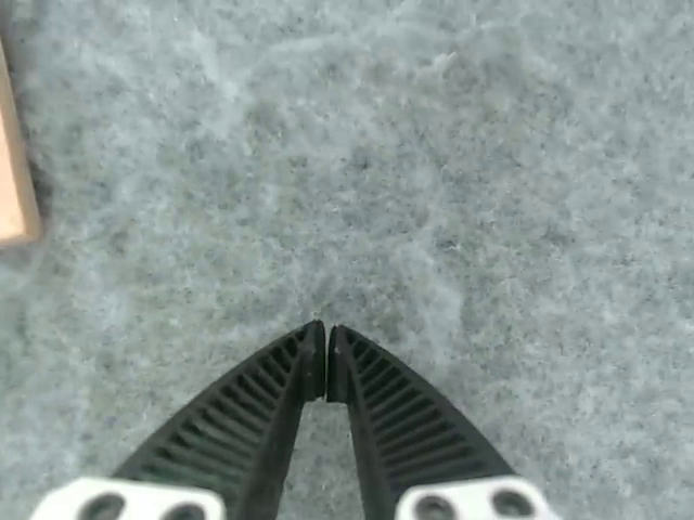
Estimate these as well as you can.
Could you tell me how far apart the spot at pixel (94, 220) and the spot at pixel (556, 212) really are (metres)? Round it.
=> 0.13
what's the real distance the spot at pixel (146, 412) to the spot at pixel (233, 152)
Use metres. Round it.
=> 0.07
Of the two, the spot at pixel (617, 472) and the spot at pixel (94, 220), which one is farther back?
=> spot at pixel (617, 472)
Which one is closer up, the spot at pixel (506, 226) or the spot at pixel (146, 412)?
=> spot at pixel (146, 412)
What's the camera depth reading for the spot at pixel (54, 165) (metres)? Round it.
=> 0.13
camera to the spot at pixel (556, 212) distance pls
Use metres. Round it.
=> 0.15
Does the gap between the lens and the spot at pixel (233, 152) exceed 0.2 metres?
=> Nope.
